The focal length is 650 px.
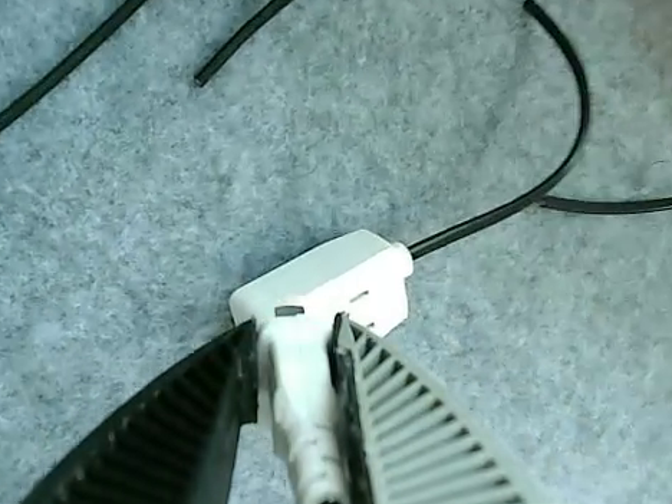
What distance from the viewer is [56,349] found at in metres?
0.164

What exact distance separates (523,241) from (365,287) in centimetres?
8.8

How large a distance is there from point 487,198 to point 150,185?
122 millimetres

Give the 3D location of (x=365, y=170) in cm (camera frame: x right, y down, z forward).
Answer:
(0.9, -2.6, 20.7)

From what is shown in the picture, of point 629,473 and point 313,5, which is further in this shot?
point 629,473

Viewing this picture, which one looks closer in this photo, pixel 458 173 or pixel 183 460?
pixel 183 460

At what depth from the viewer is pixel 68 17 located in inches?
6.16

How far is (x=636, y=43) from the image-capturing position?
26.7 cm

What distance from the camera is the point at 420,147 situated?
21.7cm

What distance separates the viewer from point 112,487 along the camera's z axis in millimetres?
84

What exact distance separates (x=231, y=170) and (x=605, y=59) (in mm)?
163

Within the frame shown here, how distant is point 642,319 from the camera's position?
0.289 metres

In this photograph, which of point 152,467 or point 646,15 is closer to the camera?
point 152,467

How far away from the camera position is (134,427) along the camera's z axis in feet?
0.317

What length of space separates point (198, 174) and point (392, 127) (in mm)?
68

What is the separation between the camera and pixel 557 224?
0.255 metres

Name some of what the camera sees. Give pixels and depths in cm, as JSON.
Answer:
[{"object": "worktop", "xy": [66, 266], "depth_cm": 16.3}, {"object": "outlet socket", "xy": [330, 282], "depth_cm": 18.0}]

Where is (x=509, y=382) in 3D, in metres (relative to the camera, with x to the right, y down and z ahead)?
(0.066, 0.050, 0.251)
